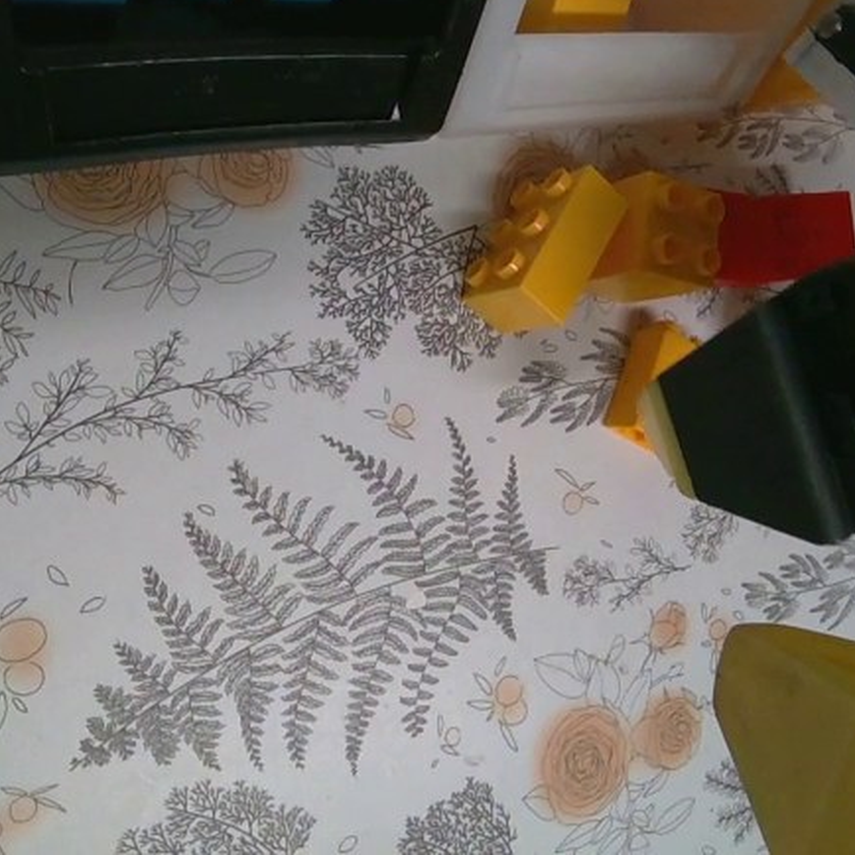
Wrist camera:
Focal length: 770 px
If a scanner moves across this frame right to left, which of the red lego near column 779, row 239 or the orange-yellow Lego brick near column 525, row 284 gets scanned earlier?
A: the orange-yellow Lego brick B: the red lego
B
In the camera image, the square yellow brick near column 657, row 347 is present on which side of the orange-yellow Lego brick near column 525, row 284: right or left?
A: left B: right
B
